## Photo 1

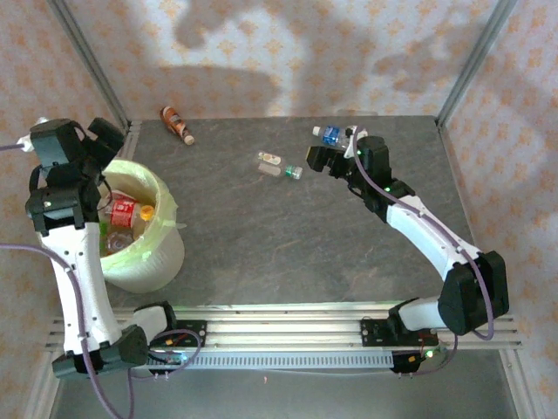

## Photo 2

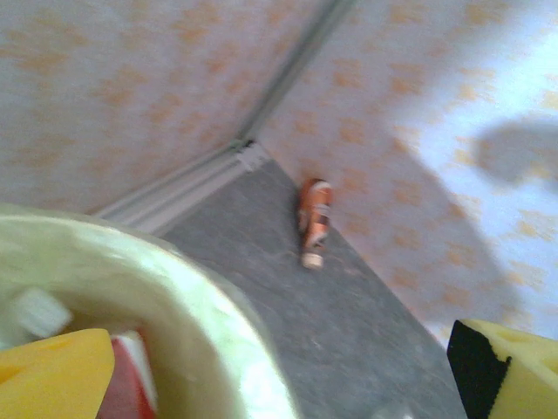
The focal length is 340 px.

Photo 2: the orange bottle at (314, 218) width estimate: 0.056 m
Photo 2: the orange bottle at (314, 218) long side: 0.166 m
